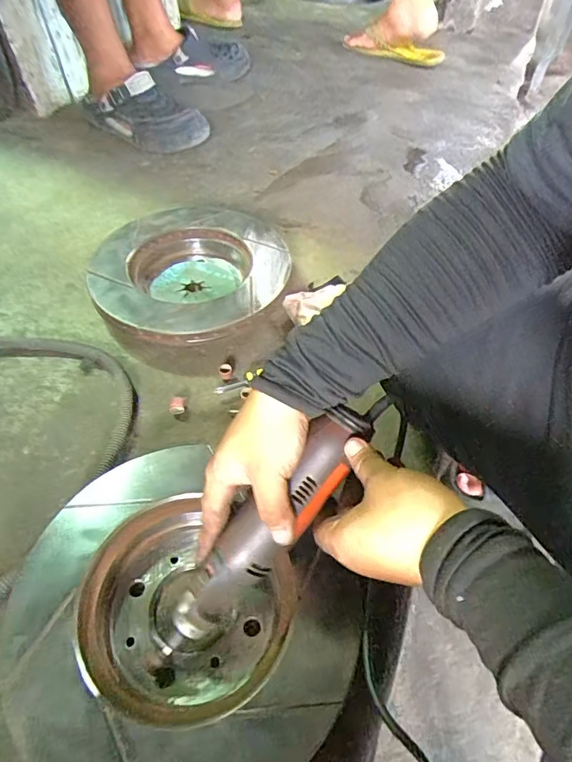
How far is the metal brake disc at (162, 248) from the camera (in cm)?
61.1
